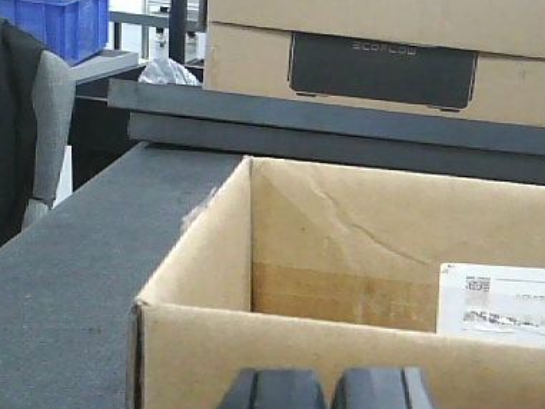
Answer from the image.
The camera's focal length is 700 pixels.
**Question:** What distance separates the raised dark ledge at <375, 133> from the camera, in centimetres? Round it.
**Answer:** 93

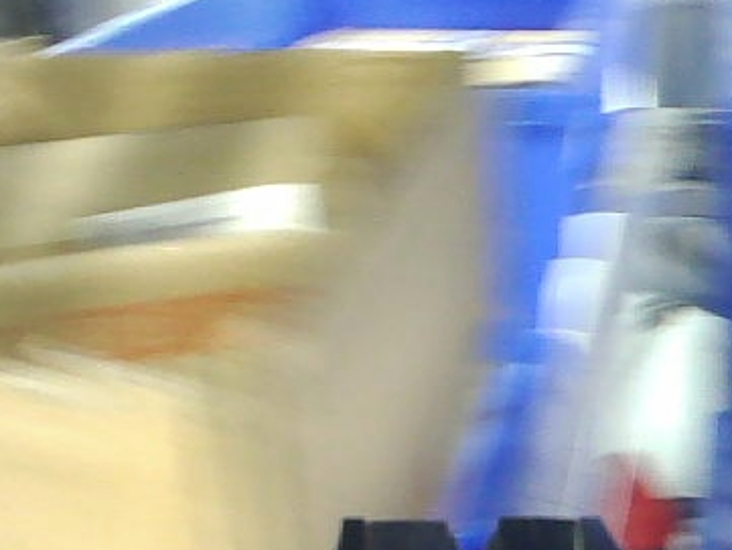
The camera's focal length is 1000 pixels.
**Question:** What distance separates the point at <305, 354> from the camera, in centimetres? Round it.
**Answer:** 25

